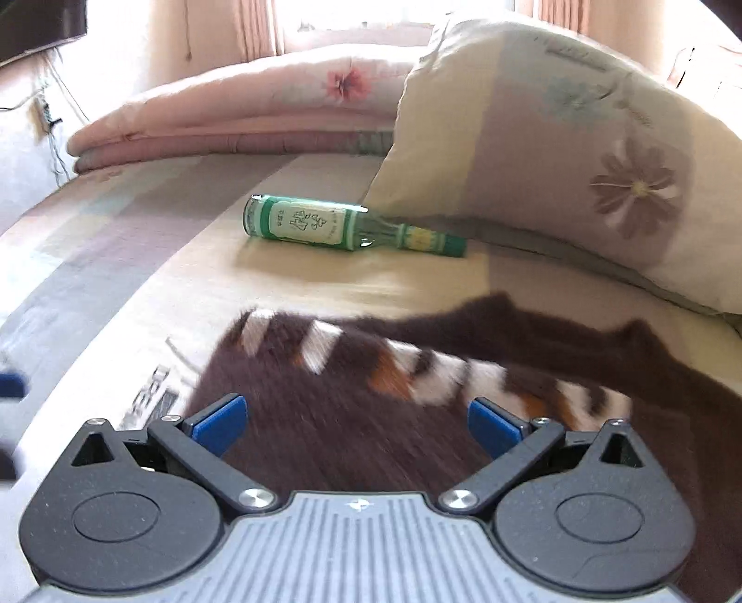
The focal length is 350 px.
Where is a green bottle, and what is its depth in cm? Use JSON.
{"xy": [284, 218], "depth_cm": 34.7}
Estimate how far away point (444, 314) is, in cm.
25.2
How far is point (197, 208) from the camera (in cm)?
45.3
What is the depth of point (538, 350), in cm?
21.6
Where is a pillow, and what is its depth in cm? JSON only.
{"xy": [524, 126], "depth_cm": 27.2}
